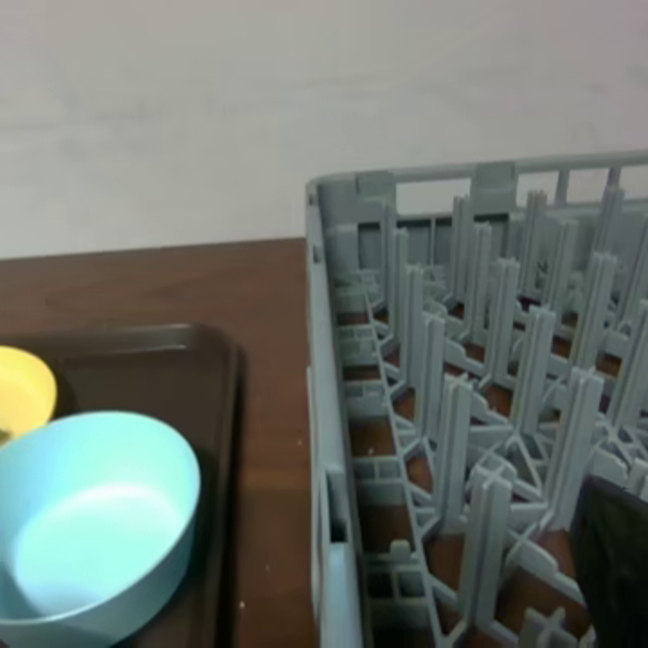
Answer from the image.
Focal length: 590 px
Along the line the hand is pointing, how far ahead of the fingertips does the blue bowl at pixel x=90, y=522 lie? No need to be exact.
6 inches
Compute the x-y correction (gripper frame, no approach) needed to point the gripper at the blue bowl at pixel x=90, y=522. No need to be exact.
left 4 inches, then down 6 inches
